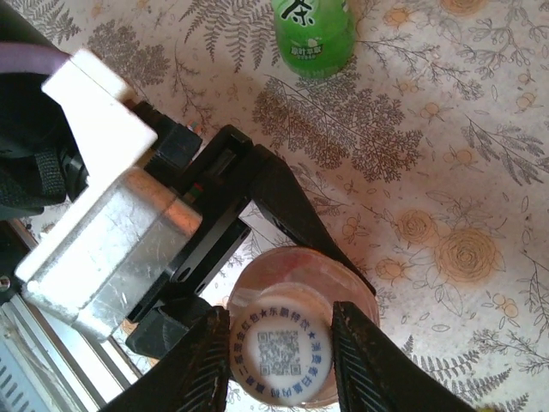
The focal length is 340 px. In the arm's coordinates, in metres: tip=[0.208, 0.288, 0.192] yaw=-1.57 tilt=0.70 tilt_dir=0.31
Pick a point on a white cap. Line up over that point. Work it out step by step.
White cap: pixel (283, 356)
Spot straight below the gripper: (282, 321)
Offset right in the image ≈ 0.001 m
Offset up in the image ≈ -0.008 m
Image right, in the arm's axes = (cos(yaw), sin(yaw)) = (cos(-1.57), sin(-1.57)) = (0.001, -1.000)
Image up, in the arm's axes = (-sin(yaw), cos(yaw)) = (1.000, 0.001)
Move = offset right × image right + offset up × image up = 0.001 × (0.001, -1.000) + (-0.008) × (1.000, 0.001) = (-0.008, -0.001) m
New position = tip + move = (0.208, 0.288) + (-0.008, -0.001) = (0.200, 0.287) m
Length of the move = √((-0.008)² + (-0.001)²) = 0.008 m
Already lined up (within 0.02 m)? 0.008 < 0.02, so yes
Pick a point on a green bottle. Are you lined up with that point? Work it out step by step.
Green bottle: pixel (313, 38)
Spot straight below the gripper: (282, 321)
Offset right in the image ≈ -0.003 m
Offset up in the image ≈ 0.185 m
Image right, in the arm's axes = (cos(yaw), sin(yaw)) = (cos(-1.57), sin(-1.57)) = (0.001, -1.000)
Image up, in the arm's axes = (-sin(yaw), cos(yaw)) = (1.000, 0.001)
Move = offset right × image right + offset up × image up = -0.003 × (0.001, -1.000) + 0.185 × (1.000, 0.001) = (0.185, 0.003) m
New position = tip + move = (0.208, 0.288) + (0.185, 0.003) = (0.393, 0.291) m
Length of the move = √(0.185² + 0.003²) = 0.185 m
Lined up (within 0.02 m)? 0.185 ≥ 0.02, so no
